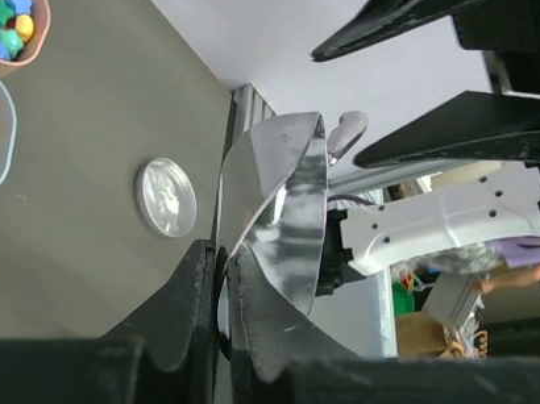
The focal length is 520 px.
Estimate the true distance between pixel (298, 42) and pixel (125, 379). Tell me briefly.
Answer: Looks like 755 mm.
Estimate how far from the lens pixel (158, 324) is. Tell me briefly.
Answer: 84 mm.
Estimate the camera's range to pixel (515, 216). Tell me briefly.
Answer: 485 mm from the camera.
